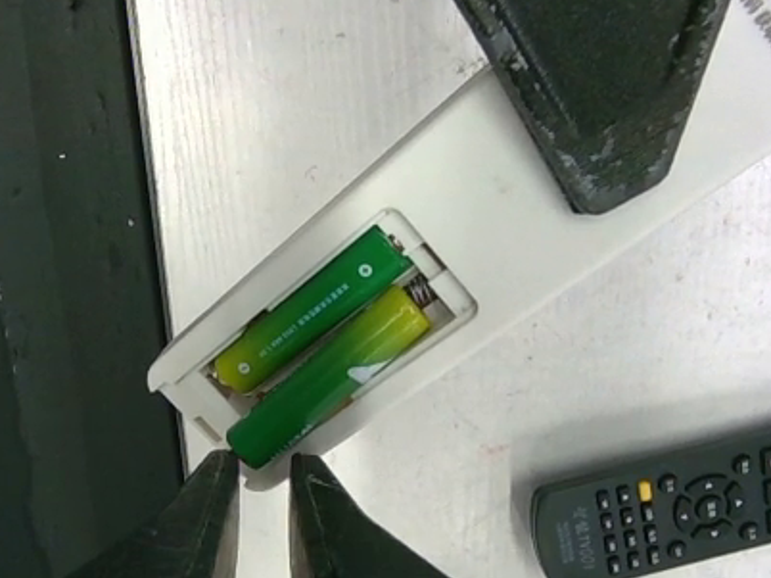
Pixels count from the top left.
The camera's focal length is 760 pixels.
Ignoring sideways offset, the long black plastic remote is ahead of the fingertips along the approach axis by 64 mm.
The green battery at [371, 262] lies ahead of the gripper tips, along the gripper axis, by 14 mm.
The left/right displacement of the green battery at [371, 262] relative to the tool tip is 19 mm right.
For alignment with the long black plastic remote, the direction of travel is right.
